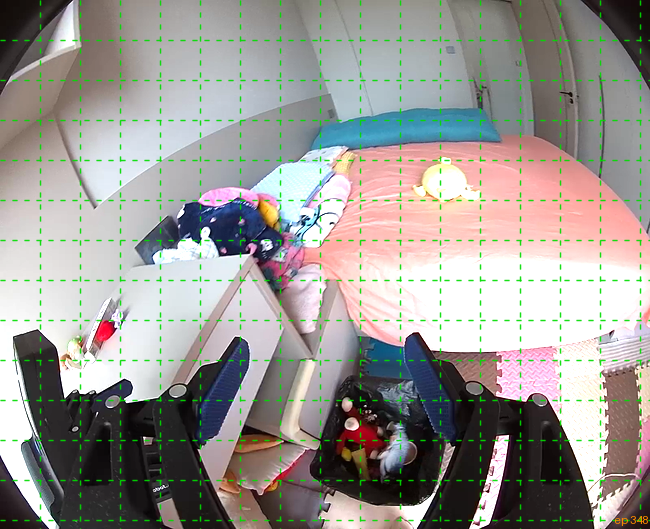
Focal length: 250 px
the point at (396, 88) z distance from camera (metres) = 2.0
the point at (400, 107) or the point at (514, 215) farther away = point at (400, 107)
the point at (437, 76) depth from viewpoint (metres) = 1.8
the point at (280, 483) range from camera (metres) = 0.7
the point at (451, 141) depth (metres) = 1.4
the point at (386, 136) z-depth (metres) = 1.5
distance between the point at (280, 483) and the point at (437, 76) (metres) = 3.4
